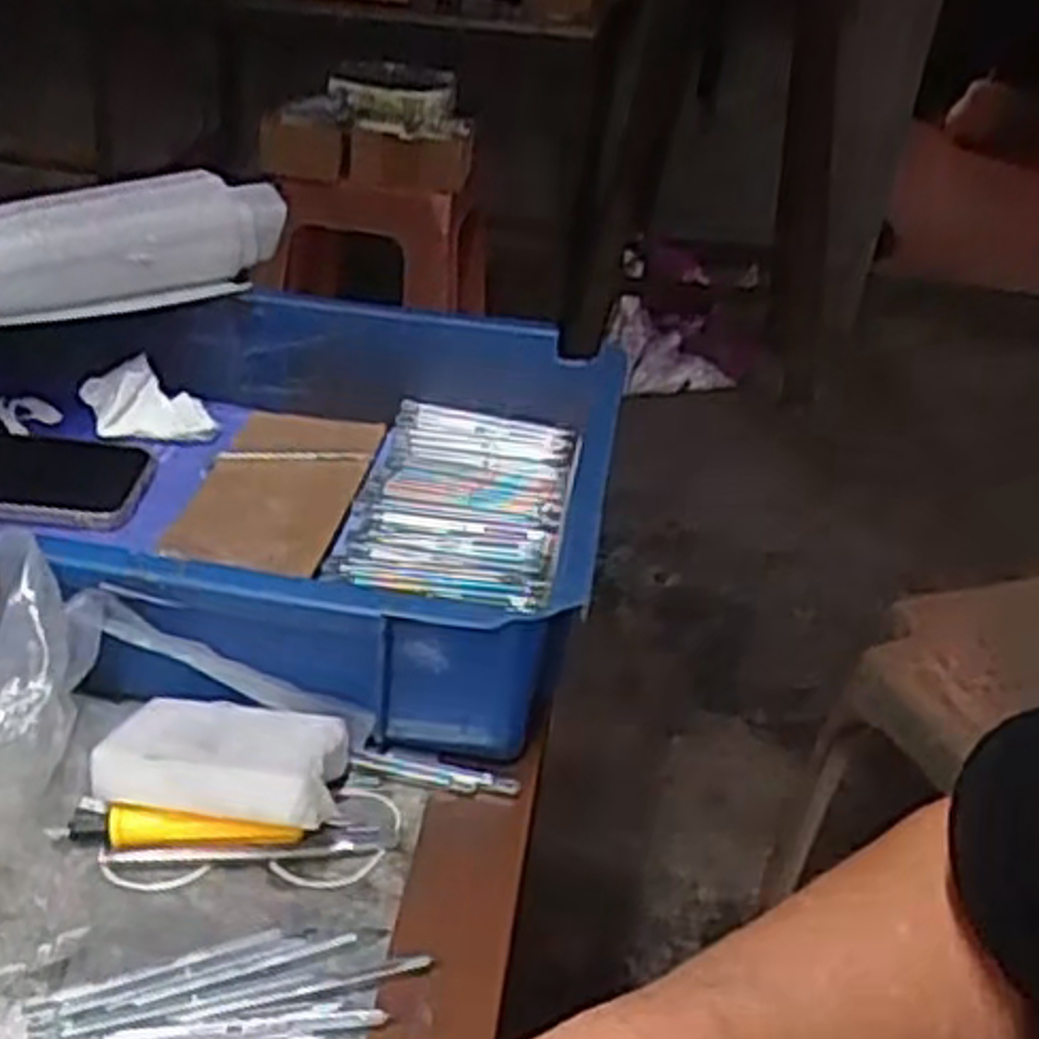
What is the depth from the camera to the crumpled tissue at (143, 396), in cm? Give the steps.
Opposite edges: (79, 396), (205, 405)
Physical size parallel to the image plane ≈ 7.2 cm
Apparent size = √((205 - 79)² + (405 - 396)²) = 126 px
Focal length ≈ 1280 px
Depth = focal length × physical size / apparent size = 1280 × 7.2 / 126 = 73.1 cm
